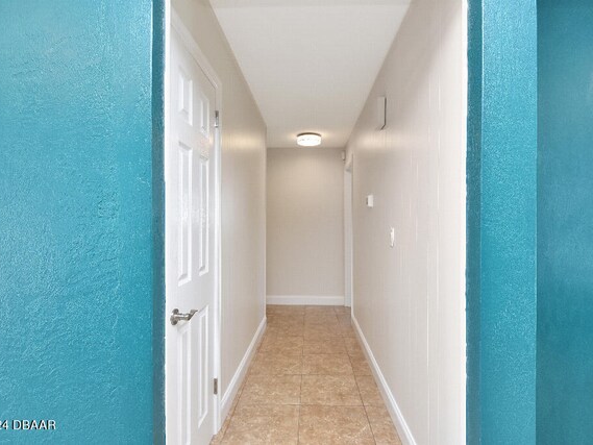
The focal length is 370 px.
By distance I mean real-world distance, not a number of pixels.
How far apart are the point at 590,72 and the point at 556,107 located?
0.18 m

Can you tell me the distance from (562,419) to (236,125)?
242 cm

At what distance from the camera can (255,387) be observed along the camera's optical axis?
109 inches

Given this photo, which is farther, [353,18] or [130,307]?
[353,18]

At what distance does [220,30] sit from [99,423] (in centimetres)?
207

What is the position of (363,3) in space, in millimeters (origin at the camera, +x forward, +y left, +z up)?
(1908, -344, 1125)

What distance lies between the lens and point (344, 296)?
559cm

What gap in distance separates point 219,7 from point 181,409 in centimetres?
199

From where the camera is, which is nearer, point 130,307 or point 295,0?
point 130,307

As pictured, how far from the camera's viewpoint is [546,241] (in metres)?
1.32

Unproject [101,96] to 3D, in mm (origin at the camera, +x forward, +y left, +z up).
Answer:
(1072, 557, 361)

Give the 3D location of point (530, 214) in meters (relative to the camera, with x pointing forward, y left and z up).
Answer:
(1.05, -0.67, 0.02)

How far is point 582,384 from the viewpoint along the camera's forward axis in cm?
133

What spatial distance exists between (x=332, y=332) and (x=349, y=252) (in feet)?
4.34

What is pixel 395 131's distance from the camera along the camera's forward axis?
2.27 meters

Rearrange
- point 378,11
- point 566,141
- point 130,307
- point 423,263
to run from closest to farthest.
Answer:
1. point 130,307
2. point 566,141
3. point 423,263
4. point 378,11

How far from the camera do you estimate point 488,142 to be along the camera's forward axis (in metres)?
1.04

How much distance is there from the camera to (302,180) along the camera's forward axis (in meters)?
5.67

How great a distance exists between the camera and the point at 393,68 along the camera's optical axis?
2340 mm

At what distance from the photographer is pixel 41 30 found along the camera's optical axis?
3.57 ft

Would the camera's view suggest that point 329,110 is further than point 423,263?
Yes

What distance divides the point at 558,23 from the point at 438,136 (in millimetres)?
558

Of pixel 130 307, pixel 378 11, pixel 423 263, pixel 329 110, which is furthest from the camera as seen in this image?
pixel 329 110
